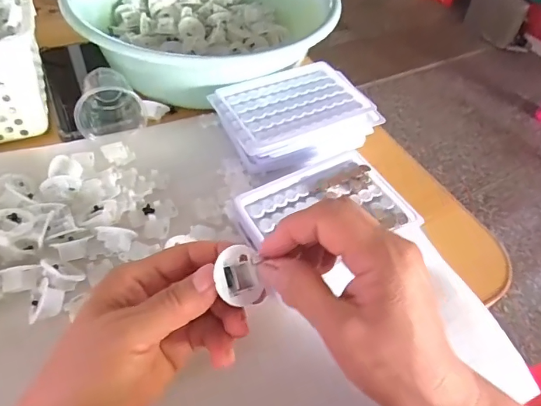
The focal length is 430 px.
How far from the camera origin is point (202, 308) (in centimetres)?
23.0

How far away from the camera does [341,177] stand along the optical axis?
37.9 cm

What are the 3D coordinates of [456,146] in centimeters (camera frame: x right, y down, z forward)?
(68.2, -20.8, 157.3)

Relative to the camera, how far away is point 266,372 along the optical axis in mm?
319

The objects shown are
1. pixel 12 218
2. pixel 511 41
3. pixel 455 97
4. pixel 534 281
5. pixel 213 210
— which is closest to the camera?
pixel 12 218

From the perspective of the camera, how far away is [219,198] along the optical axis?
0.393 meters

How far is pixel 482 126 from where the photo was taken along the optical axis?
5.493ft

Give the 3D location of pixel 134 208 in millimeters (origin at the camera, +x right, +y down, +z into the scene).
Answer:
(-119, 5, 378)

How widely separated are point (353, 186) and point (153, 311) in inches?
8.40

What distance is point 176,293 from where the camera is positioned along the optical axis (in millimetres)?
227

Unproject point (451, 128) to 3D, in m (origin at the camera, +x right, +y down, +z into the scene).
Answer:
(0.679, -0.281, 1.611)

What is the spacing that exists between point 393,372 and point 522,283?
1.201 m

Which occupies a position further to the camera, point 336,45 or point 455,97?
point 455,97

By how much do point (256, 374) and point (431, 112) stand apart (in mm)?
1510

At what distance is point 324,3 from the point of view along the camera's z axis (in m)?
0.502

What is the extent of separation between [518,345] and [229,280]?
1.104 m

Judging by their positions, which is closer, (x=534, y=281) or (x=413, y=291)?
(x=413, y=291)

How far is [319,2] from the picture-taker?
0.510 meters

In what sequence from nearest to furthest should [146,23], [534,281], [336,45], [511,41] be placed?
[146,23] → [534,281] → [336,45] → [511,41]

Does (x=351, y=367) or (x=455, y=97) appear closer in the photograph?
(x=351, y=367)

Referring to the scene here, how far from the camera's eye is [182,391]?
1.008 feet

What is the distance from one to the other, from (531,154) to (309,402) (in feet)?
5.415

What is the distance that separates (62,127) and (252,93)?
0.200 m
